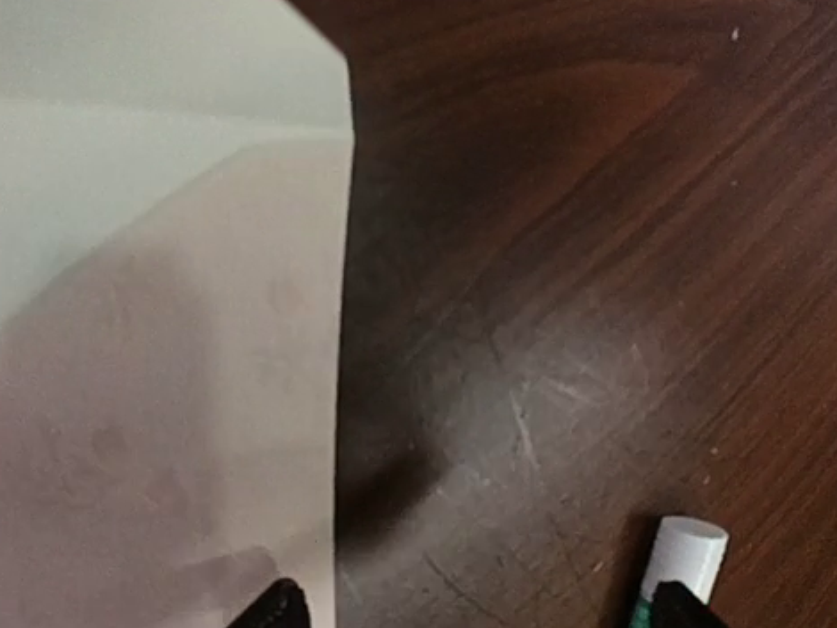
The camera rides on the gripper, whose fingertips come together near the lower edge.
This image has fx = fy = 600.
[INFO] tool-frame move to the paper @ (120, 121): 6.7 centimetres left, 7.8 centimetres up and 3.6 centimetres forward.
